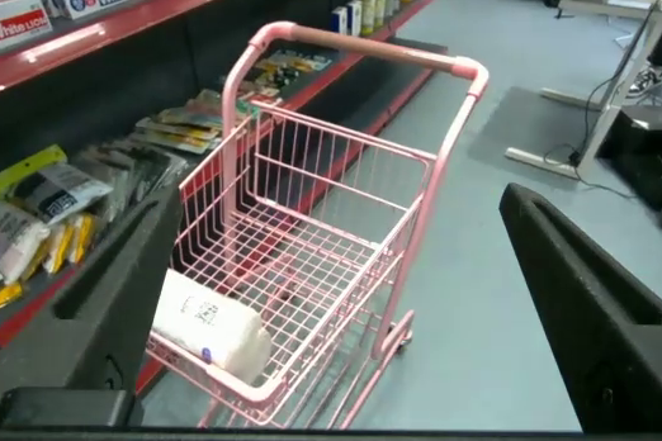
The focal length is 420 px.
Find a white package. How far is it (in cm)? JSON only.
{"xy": [204, 321], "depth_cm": 48.5}
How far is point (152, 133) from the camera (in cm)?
115.5
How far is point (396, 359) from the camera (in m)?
1.22
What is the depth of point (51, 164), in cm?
94.8
